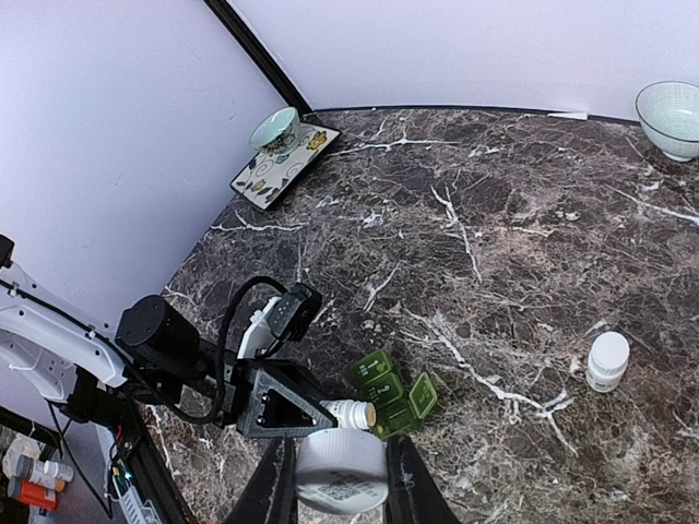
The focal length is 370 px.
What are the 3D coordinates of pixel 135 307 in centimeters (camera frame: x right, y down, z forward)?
(-20.0, 4.4, 33.1)

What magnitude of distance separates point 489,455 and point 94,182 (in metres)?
0.776

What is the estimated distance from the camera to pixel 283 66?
784mm

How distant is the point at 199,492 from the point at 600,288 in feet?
1.671

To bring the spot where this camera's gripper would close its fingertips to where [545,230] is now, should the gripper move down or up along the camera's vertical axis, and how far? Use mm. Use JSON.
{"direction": "up", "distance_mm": 86}

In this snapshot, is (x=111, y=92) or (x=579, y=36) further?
(x=111, y=92)

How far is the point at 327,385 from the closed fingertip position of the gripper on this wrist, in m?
0.315

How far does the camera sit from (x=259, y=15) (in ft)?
2.167

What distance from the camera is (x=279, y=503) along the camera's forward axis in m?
0.067

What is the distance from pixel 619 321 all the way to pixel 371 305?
0.267m

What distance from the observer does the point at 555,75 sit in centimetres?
41.2

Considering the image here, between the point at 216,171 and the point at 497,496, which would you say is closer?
the point at 497,496

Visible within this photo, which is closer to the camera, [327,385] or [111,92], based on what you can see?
[327,385]

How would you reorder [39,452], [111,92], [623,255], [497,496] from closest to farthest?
[497,496] → [623,255] → [111,92] → [39,452]

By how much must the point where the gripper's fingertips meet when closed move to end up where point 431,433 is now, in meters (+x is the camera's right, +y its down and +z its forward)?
(0.083, 0.102, 0.214)

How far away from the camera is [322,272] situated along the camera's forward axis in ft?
1.653

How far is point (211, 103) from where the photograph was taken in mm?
746

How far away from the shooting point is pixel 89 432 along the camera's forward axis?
0.595m

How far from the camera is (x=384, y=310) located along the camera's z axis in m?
0.414

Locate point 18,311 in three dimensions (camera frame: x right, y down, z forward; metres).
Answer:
(-0.318, 0.048, 0.274)

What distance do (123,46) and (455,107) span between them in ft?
2.149

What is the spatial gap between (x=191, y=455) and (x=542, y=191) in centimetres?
55.5

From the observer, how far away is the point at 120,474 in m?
0.480

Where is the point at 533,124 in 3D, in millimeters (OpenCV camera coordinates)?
(269, -191, 447)

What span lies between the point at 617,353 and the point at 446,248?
0.775 feet

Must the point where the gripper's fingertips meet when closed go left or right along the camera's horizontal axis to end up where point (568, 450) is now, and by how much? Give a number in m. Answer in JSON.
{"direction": "right", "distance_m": 0.183}

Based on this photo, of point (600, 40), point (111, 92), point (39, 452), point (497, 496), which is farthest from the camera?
point (39, 452)
